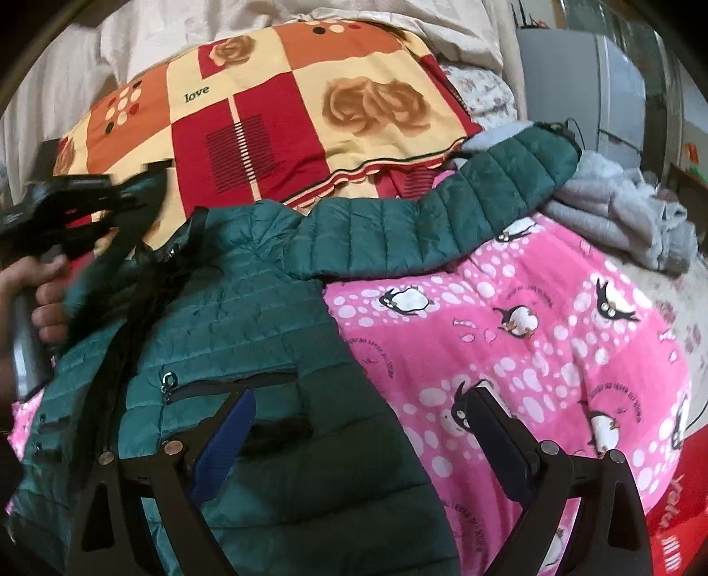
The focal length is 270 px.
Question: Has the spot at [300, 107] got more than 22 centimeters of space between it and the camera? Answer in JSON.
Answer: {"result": true}

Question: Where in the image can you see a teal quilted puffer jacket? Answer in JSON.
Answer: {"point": [248, 310]}

